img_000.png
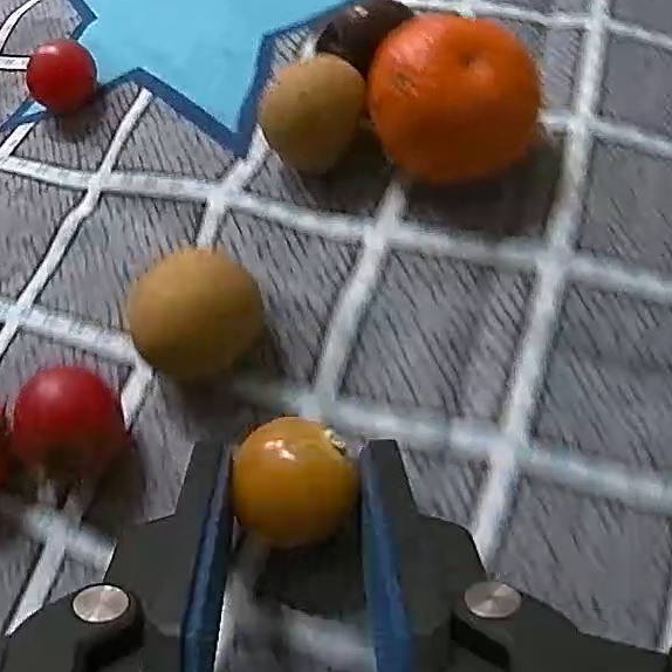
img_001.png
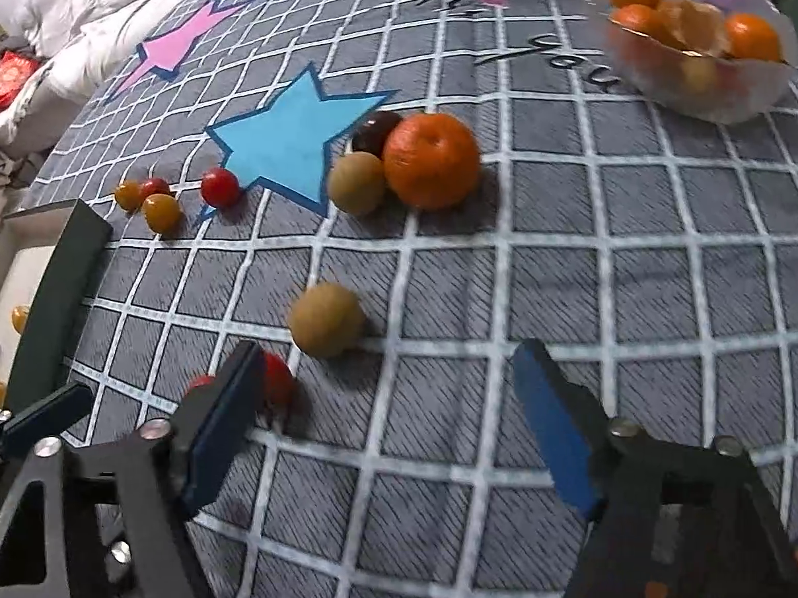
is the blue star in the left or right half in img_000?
left
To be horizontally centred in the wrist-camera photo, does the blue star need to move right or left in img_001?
right
